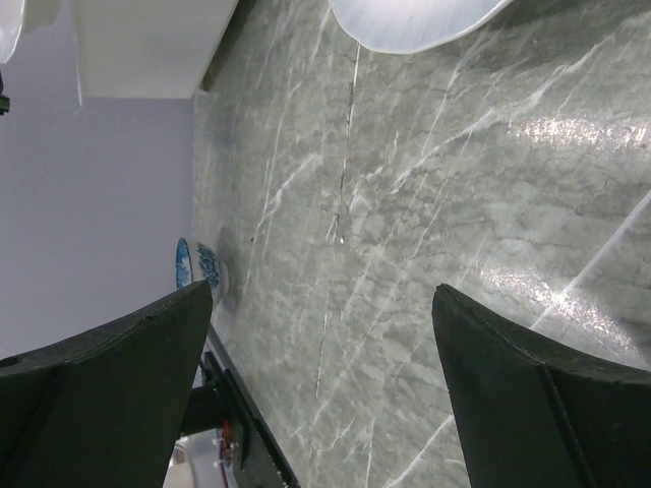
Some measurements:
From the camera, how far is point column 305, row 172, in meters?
Somewhere near 0.343 meters.
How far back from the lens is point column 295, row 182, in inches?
It's 14.3 inches away.
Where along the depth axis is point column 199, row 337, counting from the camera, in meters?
It's roughly 0.137 meters from the lens.
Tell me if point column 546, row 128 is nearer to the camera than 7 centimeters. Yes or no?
No
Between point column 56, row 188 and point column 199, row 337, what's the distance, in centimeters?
Roughly 67.2 centimeters.
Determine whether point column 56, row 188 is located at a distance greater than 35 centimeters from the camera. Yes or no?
Yes
